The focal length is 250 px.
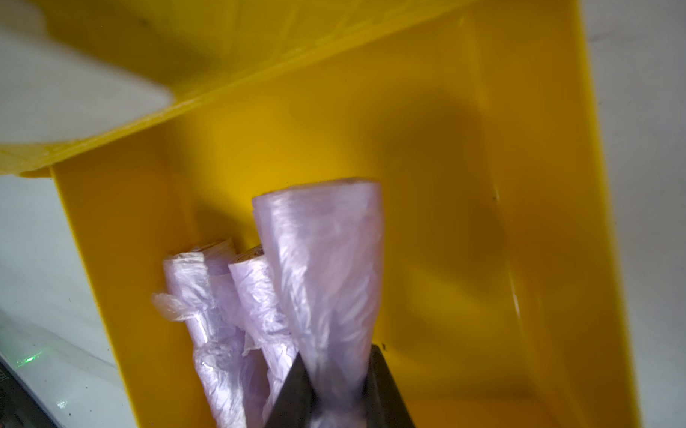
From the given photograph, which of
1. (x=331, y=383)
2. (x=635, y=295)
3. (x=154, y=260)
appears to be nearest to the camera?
(x=331, y=383)

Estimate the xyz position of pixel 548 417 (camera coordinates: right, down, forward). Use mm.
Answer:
(91, 85, 112)

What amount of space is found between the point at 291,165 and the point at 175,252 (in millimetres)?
83

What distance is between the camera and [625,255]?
0.352 ft

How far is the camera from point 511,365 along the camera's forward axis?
0.399 feet

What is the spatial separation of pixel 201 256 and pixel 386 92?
0.118 metres

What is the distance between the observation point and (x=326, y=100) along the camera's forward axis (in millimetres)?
130

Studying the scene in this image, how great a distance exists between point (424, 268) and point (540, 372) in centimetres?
6.5

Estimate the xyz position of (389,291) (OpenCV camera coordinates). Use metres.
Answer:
(0.024, 0.039, 0.134)

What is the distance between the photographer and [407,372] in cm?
13.6

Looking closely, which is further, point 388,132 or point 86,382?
point 86,382

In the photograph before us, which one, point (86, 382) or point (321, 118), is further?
point (86, 382)

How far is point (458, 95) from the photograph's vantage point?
0.380 feet

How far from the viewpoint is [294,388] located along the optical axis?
0.071 metres

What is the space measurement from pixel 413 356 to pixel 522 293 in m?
0.061

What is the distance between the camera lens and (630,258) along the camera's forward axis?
10.7 centimetres

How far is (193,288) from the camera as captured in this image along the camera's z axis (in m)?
0.126

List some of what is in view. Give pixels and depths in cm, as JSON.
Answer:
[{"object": "open yellow drawer", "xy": [493, 187], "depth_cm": 11.6}]
